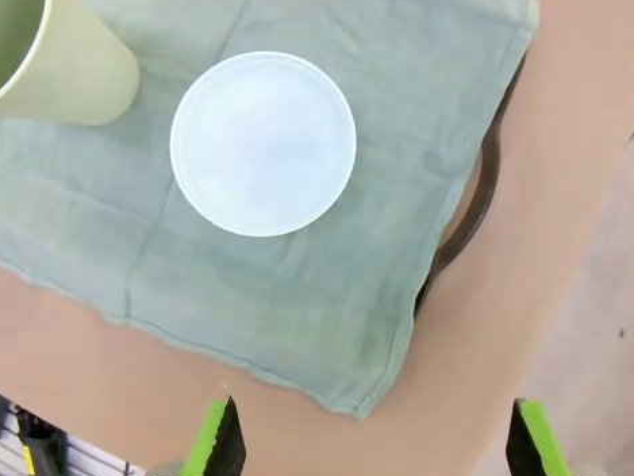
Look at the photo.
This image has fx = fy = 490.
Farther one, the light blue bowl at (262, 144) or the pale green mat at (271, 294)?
the pale green mat
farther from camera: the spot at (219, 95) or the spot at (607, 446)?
the spot at (607, 446)
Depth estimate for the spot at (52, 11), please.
roughly 7.2 in
